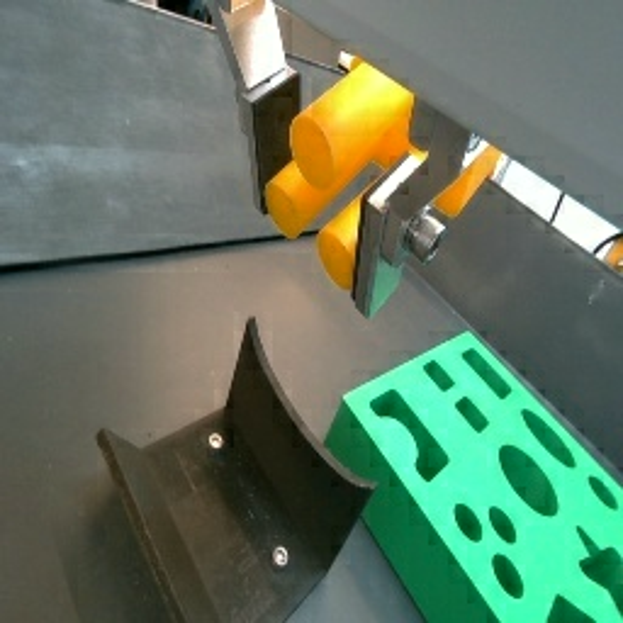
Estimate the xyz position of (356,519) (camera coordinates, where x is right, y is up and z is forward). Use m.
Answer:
(0.031, -0.093, 0.226)

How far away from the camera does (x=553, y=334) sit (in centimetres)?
51.6

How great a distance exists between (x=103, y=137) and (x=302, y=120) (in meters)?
0.33

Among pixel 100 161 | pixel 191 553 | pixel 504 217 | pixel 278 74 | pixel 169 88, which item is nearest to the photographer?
pixel 278 74

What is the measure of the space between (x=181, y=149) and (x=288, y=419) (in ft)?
0.95

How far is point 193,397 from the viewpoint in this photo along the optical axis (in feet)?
1.00

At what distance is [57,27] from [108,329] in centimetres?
22.4

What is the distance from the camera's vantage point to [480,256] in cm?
56.7

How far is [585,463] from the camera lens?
361 millimetres

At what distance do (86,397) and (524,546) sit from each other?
32.0cm

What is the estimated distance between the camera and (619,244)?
1.685ft

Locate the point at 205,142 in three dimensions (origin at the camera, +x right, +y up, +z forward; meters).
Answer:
(-0.118, 0.151, 0.451)

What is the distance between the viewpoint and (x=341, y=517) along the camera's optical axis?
9.09 inches

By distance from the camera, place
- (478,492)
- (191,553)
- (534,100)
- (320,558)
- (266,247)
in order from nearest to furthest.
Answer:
(534,100)
(191,553)
(320,558)
(478,492)
(266,247)

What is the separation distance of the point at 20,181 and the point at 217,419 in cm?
22.9

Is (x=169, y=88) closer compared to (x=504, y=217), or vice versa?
(x=169, y=88)

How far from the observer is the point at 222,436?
283 mm

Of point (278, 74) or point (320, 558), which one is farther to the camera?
point (320, 558)

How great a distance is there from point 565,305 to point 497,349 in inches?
3.79

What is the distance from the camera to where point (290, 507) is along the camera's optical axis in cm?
26.3

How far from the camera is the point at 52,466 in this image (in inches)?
9.13

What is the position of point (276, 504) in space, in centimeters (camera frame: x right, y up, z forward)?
(-2.0, -10.1, 26.4)
